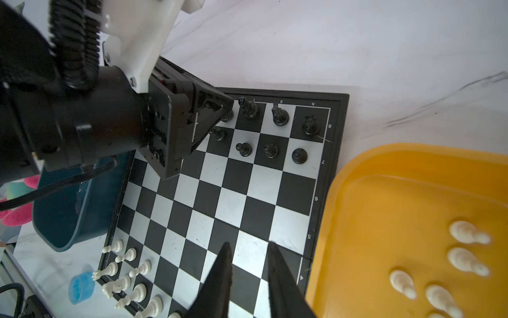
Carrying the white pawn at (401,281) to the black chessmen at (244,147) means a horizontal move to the left in the frame.
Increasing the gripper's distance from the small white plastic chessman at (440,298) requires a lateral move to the left.
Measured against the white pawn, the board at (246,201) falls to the left in the image.
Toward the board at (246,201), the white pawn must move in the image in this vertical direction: up.
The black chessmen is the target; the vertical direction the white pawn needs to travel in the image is up.
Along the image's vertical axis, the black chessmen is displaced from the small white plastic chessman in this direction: up.
